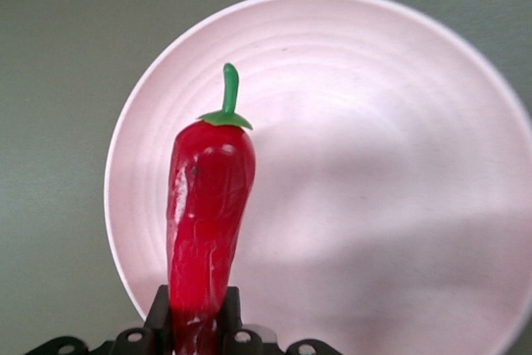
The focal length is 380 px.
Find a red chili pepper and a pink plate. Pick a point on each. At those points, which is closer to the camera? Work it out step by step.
Red chili pepper: pixel (213, 161), depth: about 11.8 cm
Pink plate: pixel (385, 246), depth: about 17.9 cm
Comparison: 11.8 < 17.9
Closer: red chili pepper
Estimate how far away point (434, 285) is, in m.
0.171
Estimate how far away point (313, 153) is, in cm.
18.6
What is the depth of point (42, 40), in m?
0.239
